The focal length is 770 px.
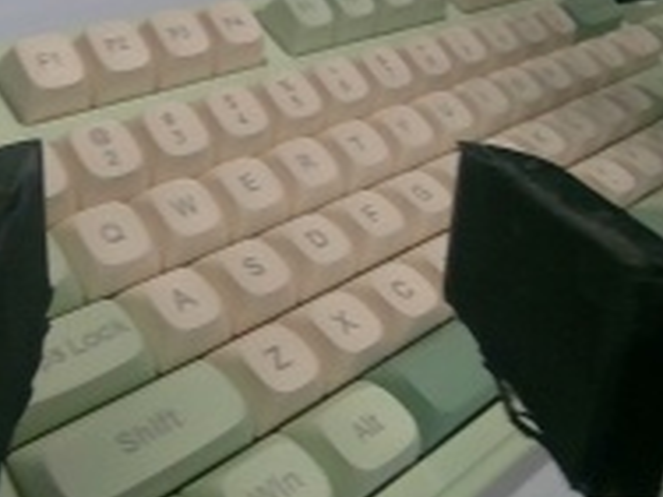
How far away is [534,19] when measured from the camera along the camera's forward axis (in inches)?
10.91

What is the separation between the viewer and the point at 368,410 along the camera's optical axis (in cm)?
15.0

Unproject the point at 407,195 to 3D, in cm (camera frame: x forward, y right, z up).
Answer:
(19.4, 1.7, 1.3)

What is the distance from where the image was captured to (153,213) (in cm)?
15.6

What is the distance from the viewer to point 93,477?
118mm

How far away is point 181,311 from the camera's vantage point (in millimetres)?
144

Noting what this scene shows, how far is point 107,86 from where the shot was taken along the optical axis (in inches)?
6.77

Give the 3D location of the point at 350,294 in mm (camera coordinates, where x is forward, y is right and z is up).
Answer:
(170, 3, -10)

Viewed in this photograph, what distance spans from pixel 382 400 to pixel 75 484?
0.06 meters

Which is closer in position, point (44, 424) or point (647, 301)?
point (647, 301)

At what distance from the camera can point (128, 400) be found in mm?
129

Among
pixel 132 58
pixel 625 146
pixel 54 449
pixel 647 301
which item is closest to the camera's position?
pixel 647 301

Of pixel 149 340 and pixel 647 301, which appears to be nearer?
pixel 647 301

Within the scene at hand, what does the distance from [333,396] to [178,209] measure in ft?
0.16

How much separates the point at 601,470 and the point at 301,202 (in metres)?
0.11

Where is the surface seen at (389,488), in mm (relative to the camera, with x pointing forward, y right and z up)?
(149, 10, -44)

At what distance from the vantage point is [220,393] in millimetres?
137

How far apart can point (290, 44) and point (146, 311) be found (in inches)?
4.17

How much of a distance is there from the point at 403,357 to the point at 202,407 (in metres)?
0.05

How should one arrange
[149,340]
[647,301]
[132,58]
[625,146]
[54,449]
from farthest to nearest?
[625,146] > [132,58] > [149,340] > [54,449] > [647,301]

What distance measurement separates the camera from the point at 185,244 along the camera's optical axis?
0.16 m

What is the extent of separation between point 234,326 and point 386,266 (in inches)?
1.63

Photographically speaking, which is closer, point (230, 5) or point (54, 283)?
point (54, 283)
